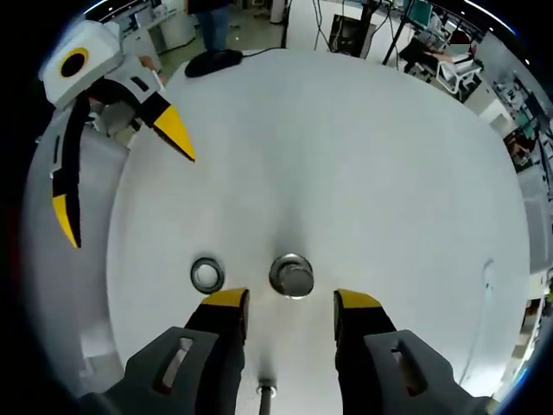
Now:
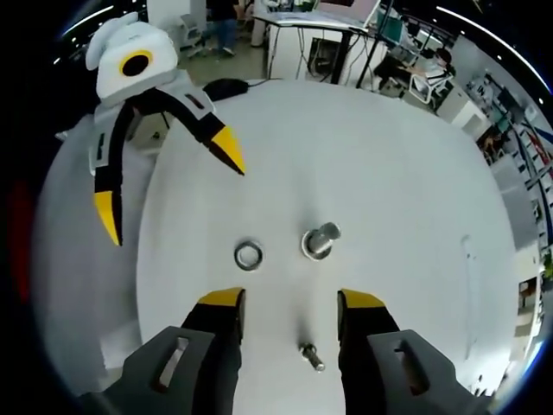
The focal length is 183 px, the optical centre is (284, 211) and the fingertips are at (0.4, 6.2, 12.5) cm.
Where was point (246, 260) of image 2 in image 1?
[203, 283]
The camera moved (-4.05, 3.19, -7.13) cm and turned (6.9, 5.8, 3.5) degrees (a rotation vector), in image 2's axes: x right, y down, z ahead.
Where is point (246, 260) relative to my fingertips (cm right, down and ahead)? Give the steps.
In image 1: (203, 283)
Lens distortion: too large to triangulate
Depth by eye ≈ 20.5 cm
Right of the camera ≈ -4.4 cm
Down from the camera ≈ 5.8 cm
Offset = (right, down, depth) - fingertips = (-4.4, 5.8, 20.5) - (0.4, 6.2, 12.5) = (-4.8, -0.4, 8.0) cm
Between the fingers? no
